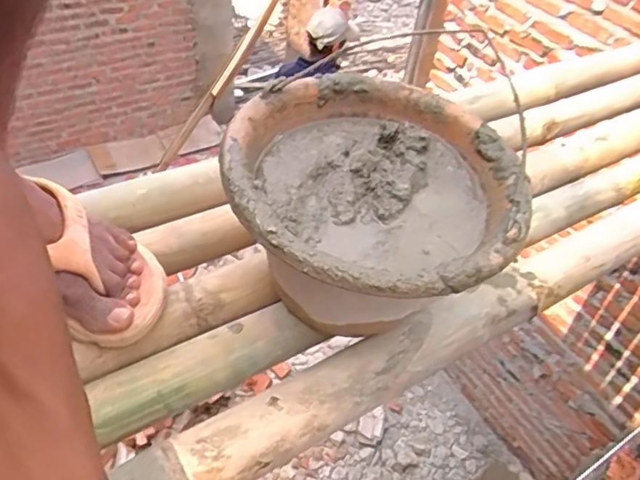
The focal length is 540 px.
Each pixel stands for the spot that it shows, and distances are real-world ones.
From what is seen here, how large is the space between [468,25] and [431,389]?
1698 mm

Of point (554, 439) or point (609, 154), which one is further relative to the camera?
point (554, 439)

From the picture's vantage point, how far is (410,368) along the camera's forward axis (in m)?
0.507

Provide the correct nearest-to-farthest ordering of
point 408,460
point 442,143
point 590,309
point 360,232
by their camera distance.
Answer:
point 360,232, point 442,143, point 590,309, point 408,460

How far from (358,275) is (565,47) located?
1754 millimetres

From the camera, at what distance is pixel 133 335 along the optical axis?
484 mm

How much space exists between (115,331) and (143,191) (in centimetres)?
18.5

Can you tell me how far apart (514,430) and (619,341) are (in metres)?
0.780

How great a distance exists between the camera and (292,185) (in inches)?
18.05

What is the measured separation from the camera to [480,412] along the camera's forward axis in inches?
102.51

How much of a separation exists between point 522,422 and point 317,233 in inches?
88.83

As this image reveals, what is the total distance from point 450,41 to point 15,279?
2.150 m

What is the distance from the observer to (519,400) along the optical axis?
7.681 feet

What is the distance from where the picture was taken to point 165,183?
61.0 centimetres

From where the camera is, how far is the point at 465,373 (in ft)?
8.580

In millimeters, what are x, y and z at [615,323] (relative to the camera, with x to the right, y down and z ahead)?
(1004, 282, 1832)

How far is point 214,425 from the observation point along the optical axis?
441mm

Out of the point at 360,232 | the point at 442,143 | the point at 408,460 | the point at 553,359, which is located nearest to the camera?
the point at 360,232

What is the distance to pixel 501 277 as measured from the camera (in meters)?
0.598

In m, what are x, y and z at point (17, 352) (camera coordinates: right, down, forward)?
(-0.148, 0.055, 0.264)

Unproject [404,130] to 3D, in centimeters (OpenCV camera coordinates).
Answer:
(8.0, -10.5, 51.3)

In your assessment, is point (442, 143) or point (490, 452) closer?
point (442, 143)

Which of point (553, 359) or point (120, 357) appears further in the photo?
point (553, 359)
